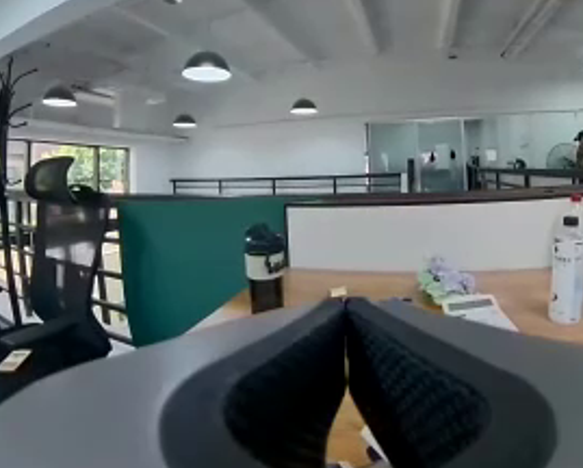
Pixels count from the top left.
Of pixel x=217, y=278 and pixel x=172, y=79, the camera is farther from pixel x=172, y=79.
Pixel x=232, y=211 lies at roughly 1.1 m from the camera.
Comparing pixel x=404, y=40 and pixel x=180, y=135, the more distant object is pixel x=180, y=135.
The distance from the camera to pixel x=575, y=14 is 2.8 m.
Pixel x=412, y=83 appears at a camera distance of 4.6 m.
